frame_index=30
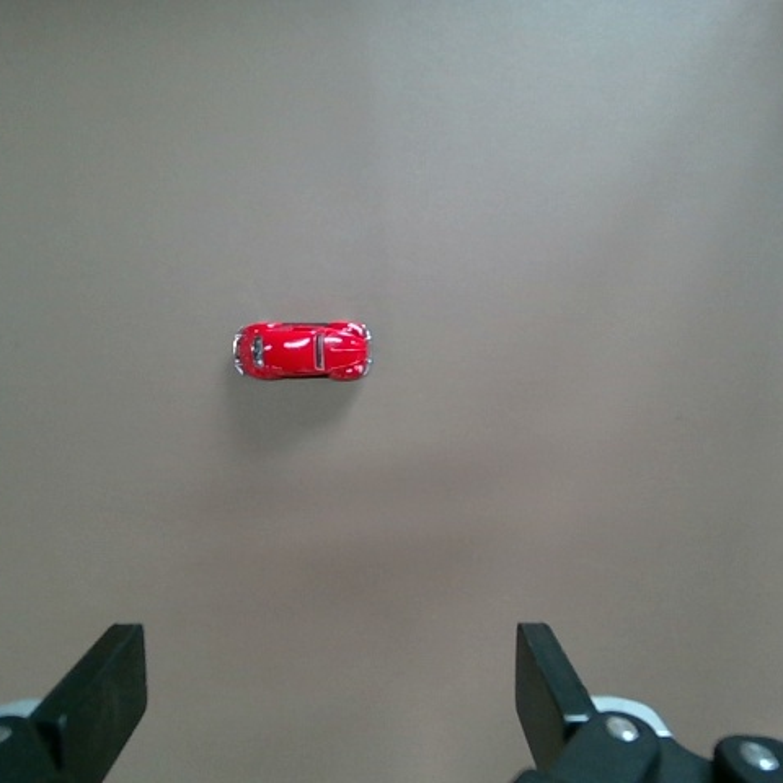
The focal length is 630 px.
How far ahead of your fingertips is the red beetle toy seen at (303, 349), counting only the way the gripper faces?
33.8cm
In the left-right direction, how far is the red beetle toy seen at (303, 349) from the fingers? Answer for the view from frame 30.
Left: 4.3cm
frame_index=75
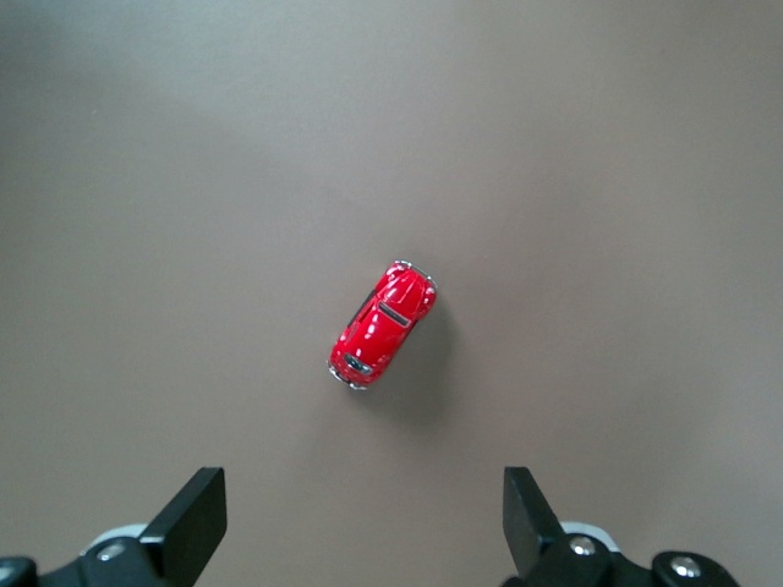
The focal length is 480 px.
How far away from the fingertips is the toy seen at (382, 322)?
20.7cm
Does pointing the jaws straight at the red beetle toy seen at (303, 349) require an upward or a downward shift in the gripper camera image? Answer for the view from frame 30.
Up
